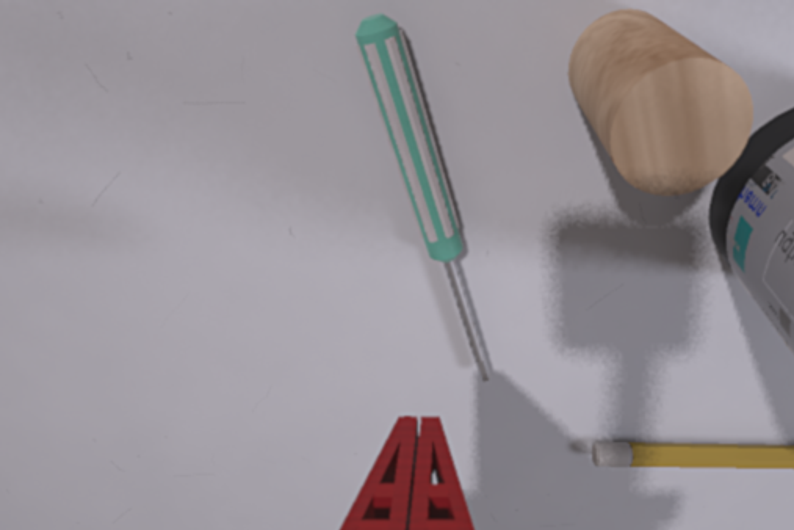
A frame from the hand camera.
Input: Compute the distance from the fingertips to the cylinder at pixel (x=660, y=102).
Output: Straight-line range from the fingertips to the cylinder at pixel (x=660, y=102): 88 mm.
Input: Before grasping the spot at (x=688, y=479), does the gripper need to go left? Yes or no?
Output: no
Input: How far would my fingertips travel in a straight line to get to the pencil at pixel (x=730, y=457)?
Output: The pencil at pixel (x=730, y=457) sits 165 mm from the gripper's fingertips.
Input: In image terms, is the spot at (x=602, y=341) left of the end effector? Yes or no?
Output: no
